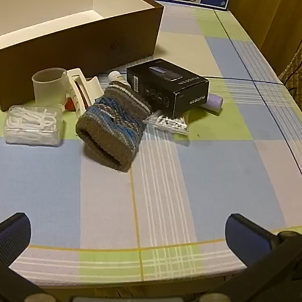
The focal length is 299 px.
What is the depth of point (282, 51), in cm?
112.7
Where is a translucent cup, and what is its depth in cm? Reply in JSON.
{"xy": [49, 85], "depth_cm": 42.9}
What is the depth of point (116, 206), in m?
0.380
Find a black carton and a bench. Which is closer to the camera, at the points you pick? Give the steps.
Black carton: pixel (167, 87), depth ≈ 45.0 cm
Bench: pixel (96, 209), depth ≈ 37.4 cm
Compare the depths: 37.4 < 45.0
Answer: bench
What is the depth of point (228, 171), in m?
0.441
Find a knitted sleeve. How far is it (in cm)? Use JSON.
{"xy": [114, 129], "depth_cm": 42.2}
